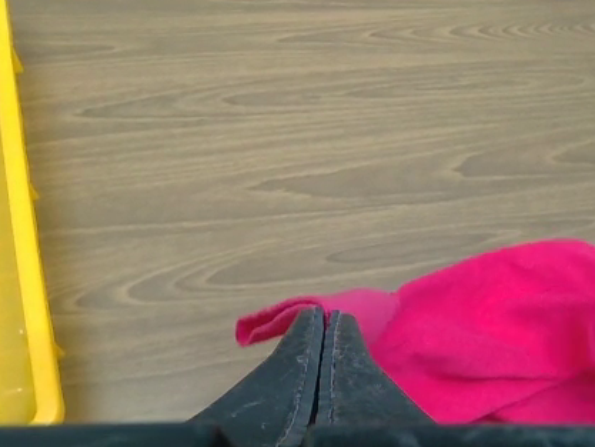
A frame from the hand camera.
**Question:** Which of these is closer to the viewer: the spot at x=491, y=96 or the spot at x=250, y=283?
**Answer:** the spot at x=250, y=283

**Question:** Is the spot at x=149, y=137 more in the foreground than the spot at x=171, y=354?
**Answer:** no

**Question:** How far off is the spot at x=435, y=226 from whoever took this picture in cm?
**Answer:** approx. 47.7 cm

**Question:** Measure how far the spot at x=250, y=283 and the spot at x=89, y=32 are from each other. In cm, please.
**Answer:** approx. 28.3 cm

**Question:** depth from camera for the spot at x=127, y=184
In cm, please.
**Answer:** approx. 45.9 cm

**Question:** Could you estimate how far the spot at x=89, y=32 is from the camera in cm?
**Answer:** approx. 53.1 cm

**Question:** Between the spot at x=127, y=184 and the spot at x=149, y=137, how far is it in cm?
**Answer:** approx. 4.9 cm

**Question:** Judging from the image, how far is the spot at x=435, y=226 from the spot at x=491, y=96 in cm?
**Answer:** approx. 17.5 cm

